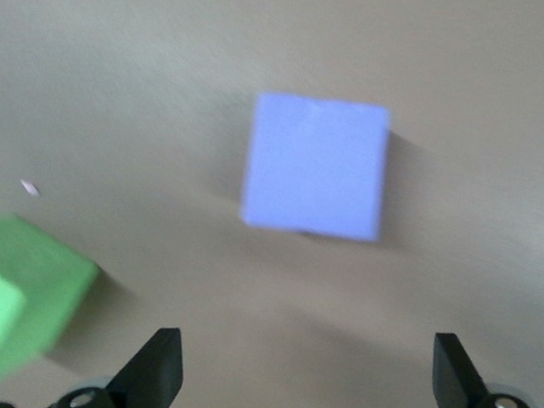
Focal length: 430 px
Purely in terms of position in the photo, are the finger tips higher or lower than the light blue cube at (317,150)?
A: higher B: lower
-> B
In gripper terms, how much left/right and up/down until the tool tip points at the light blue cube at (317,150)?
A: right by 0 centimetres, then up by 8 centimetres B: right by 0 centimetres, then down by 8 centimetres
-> A
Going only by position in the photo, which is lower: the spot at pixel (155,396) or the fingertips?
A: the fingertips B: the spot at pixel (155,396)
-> B
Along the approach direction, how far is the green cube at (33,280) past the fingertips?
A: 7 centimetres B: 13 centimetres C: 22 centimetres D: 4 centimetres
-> D
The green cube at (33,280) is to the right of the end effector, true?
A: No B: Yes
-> A
